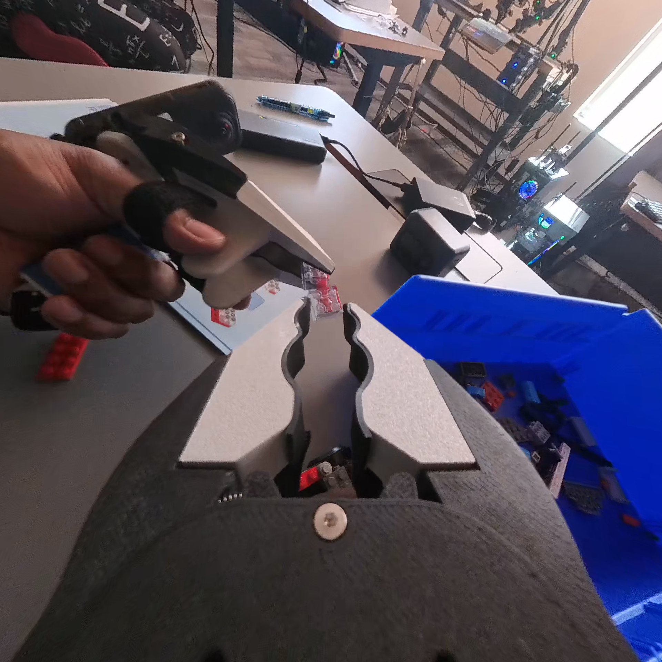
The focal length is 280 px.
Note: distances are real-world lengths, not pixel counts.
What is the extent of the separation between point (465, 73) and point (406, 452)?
3.397 meters

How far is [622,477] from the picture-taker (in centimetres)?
27.9

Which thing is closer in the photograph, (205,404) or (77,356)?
(205,404)

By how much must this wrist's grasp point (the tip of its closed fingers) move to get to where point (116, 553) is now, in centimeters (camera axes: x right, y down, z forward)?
(-3.6, 5.4, -10.4)

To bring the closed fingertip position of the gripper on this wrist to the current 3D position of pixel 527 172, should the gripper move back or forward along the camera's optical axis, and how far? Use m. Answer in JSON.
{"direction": "forward", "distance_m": 2.004}

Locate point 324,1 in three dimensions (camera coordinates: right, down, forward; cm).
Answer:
(-2.2, -115.3, 97.2)

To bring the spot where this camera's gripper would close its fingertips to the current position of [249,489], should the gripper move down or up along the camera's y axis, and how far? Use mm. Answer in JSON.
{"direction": "down", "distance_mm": 48}

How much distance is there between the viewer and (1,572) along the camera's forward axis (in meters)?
0.132

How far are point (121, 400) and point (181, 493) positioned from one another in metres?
0.167

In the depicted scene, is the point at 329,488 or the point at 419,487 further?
the point at 329,488

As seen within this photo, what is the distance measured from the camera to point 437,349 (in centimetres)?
26.9

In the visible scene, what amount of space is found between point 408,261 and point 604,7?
12.267 feet

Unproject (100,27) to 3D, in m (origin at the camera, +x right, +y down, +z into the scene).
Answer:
(-0.614, -0.809, 0.741)

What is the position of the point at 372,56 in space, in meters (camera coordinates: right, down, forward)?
(0.158, -1.040, 1.050)

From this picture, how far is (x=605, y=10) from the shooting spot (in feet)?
7.255

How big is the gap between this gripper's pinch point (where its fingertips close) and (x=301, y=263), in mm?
46

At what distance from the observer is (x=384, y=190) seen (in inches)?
17.46

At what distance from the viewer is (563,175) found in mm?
2159

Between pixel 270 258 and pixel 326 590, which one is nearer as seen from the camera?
pixel 326 590

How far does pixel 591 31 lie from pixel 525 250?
6.877 ft

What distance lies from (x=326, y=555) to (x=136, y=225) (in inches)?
6.13

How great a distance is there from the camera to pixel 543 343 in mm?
296

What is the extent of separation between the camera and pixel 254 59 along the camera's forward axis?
2686 millimetres

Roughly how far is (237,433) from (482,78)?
10.562 ft

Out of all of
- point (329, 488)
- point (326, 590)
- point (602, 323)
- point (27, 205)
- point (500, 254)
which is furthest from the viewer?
point (500, 254)

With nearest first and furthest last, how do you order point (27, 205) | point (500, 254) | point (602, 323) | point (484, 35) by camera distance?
1. point (27, 205)
2. point (602, 323)
3. point (500, 254)
4. point (484, 35)

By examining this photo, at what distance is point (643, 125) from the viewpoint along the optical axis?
2259mm
